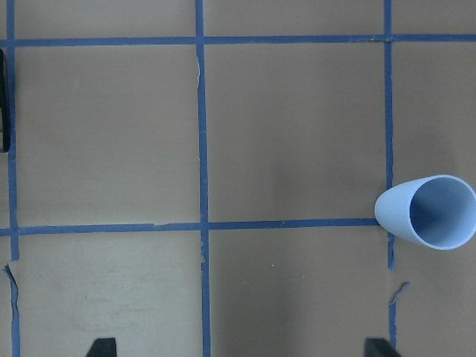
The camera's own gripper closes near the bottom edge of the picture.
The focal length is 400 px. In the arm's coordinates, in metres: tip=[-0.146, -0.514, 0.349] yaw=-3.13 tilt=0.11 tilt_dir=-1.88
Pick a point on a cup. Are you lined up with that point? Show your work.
Cup: at (433, 212)
Spot straight below the gripper: (208, 245)
Offset right in the image ≈ 0.273 m
Offset up in the image ≈ 0.036 m
Image right, in the arm's axes = (cos(yaw), sin(yaw)) = (cos(-3.13), sin(-3.13)) = (-1.000, -0.012)
Image up, in the arm's axes = (-sin(yaw), cos(yaw)) = (0.012, -1.000)
Move = offset right × image right + offset up × image up = 0.273 × (-1.000, -0.012) + 0.036 × (0.012, -1.000) = (-0.273, -0.039) m
Target = tip + move = (-0.146, -0.514) + (-0.273, -0.039) = (-0.419, -0.553) m
Length of the move = √((-0.273)² + (-0.039)²) = 0.276 m
Lined up (within 0.02 m)? 0.276 ≥ 0.02, so no
